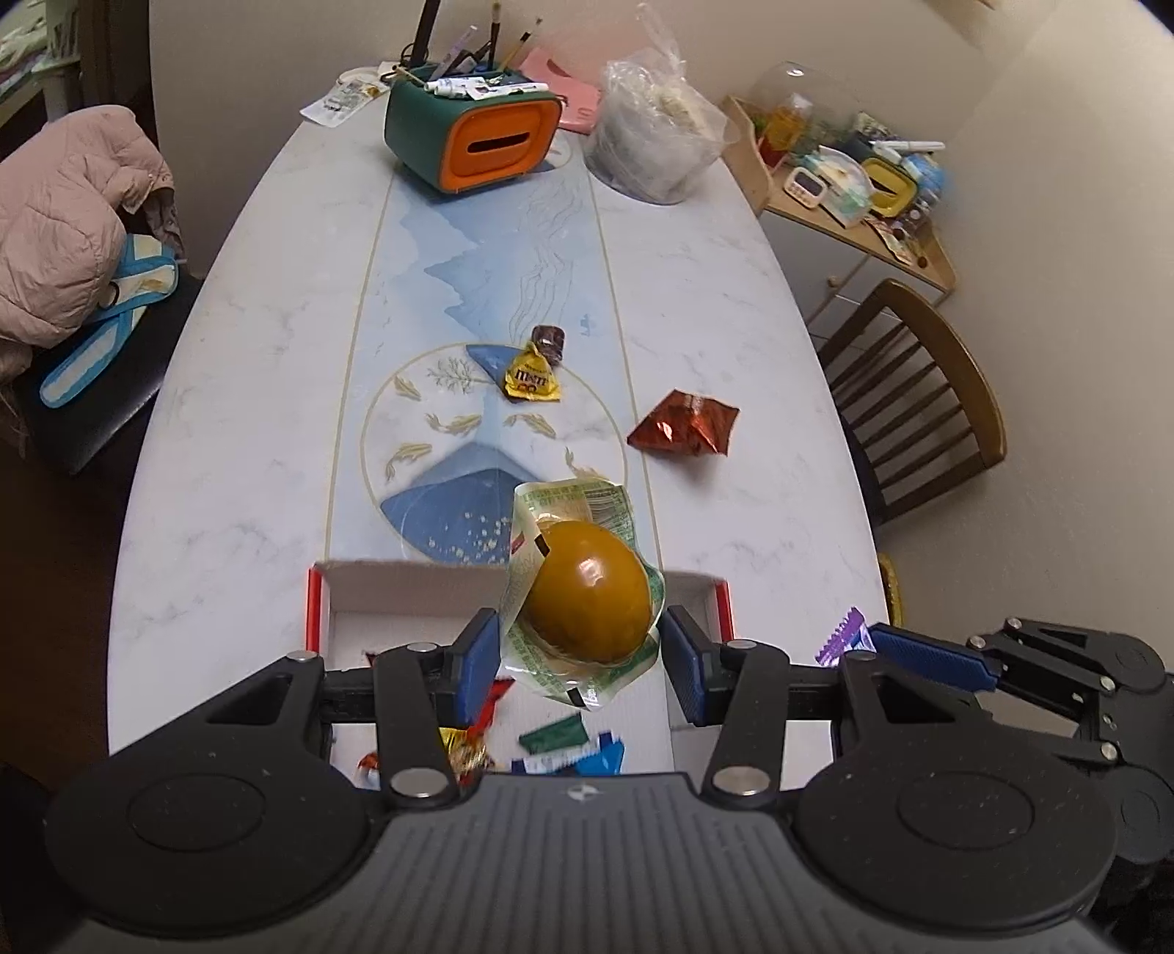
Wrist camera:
Looking through the camera, the cluttered side cabinet is about 87.9 centimeters away.
In reality, the red-brown foil bag is 8.5 centimeters wide.
Of the brown wrapped chocolate and the wooden chair, the one nearer the lens is the brown wrapped chocolate.
